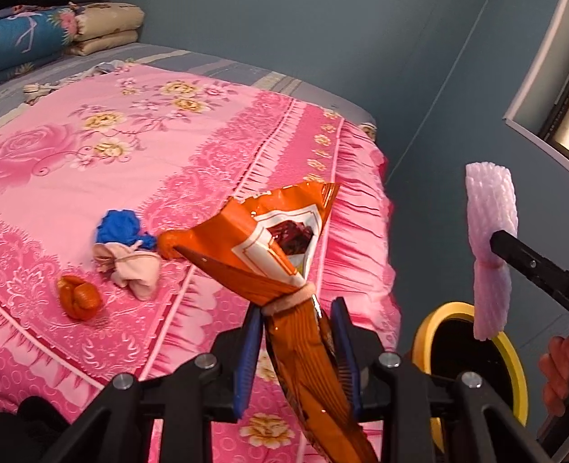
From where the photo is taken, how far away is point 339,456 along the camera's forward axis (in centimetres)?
7.7

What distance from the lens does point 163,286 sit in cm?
33.1

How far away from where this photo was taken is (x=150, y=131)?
59.4 centimetres

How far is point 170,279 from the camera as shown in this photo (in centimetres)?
34.5

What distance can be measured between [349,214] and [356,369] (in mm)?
528

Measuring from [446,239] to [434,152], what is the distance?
1.916ft

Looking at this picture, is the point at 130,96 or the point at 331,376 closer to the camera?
the point at 331,376

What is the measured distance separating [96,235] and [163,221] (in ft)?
0.377

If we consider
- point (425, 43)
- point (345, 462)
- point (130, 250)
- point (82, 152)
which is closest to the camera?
point (345, 462)

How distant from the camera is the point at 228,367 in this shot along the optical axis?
0.255ft

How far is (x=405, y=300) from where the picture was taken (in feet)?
3.361

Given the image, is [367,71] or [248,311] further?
[367,71]

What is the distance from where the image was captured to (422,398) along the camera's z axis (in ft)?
0.189

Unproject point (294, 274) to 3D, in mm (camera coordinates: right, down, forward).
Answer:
(4, 17, 107)

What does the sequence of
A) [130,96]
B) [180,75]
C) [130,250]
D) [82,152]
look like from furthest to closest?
[180,75] → [130,96] → [82,152] → [130,250]

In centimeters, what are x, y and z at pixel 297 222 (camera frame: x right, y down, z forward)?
(0.6, -0.4, 12.9)

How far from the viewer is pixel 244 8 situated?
1.329 meters

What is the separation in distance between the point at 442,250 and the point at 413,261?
0.195 metres

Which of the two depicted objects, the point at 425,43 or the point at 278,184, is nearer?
the point at 278,184

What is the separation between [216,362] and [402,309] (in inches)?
42.86

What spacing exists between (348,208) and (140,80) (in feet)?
2.903

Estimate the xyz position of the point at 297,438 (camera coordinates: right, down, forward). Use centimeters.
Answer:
(1.2, 22.1, 23.7)

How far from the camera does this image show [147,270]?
29.9cm
